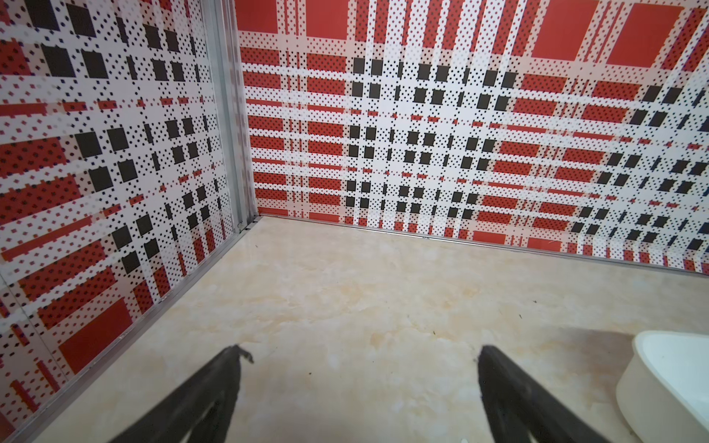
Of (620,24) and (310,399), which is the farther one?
(620,24)

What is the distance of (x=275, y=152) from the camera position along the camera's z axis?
1.672ft

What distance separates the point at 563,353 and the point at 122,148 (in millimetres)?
566

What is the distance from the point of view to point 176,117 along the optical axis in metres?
0.360

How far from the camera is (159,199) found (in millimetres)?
349

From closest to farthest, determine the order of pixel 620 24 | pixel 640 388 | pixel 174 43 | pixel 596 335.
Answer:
pixel 640 388
pixel 596 335
pixel 174 43
pixel 620 24

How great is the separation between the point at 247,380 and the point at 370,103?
0.426m

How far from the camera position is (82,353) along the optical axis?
274mm

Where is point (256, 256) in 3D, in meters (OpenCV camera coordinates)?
(-0.171, 0.060, 0.425)

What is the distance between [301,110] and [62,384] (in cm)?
45.9

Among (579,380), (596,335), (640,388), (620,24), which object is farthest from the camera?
(620,24)

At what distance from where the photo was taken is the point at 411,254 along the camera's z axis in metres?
0.458

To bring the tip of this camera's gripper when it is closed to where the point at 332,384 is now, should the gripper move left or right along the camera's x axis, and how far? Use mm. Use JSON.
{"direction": "left", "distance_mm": 23}

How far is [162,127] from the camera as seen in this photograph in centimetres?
34.0

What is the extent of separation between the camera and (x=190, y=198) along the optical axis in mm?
404

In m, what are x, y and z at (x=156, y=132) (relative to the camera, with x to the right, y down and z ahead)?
(-0.268, -0.108, 0.332)

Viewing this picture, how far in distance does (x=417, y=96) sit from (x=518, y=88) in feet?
0.551

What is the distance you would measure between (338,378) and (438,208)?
14.85 inches

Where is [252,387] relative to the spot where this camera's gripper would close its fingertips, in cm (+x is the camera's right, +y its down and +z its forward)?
(-9.9, 10.0, 14.4)

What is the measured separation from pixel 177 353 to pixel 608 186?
2.394ft

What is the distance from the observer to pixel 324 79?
1.457 ft

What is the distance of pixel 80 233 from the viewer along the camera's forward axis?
262mm

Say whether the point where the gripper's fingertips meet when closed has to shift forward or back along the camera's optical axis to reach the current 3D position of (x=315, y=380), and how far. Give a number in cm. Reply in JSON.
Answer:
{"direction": "forward", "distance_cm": 15.3}

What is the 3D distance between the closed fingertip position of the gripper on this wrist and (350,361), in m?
0.195

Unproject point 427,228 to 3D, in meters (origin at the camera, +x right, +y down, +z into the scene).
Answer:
(0.159, 0.020, 0.547)

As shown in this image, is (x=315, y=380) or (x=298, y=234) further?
(x=298, y=234)

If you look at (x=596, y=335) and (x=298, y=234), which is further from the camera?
(x=298, y=234)
